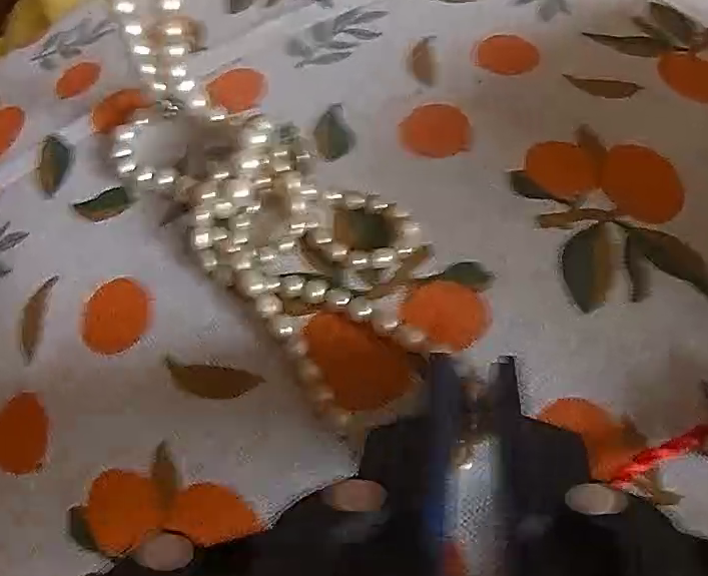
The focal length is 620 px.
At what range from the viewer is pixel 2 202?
17.7 cm

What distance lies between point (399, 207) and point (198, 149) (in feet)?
0.21

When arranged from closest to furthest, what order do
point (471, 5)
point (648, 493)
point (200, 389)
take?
1. point (648, 493)
2. point (200, 389)
3. point (471, 5)

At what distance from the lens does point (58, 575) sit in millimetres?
119

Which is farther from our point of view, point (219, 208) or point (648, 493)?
point (219, 208)

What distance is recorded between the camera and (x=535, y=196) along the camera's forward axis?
154 millimetres

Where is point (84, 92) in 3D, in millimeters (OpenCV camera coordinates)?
(-99, -66, 199)

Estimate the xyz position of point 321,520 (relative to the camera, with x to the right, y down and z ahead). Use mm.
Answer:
(-5, 30, 77)

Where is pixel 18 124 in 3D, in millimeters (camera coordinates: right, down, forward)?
(-125, -54, 195)

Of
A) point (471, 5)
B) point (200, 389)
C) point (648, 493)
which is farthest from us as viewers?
point (471, 5)

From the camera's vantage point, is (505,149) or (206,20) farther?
(206,20)

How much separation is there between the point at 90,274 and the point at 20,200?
0.149 feet

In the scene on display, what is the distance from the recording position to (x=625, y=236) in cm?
14.4

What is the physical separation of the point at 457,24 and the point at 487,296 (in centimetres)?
10.4

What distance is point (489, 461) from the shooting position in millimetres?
123

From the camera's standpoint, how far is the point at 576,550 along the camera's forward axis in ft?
0.24

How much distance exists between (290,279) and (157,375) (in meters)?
0.04

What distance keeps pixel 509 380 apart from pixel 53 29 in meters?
0.23

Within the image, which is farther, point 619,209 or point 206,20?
point 206,20

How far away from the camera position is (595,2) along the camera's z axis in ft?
0.64

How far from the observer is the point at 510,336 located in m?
0.14

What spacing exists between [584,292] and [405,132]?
6.8cm

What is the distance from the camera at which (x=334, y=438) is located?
0.13 meters
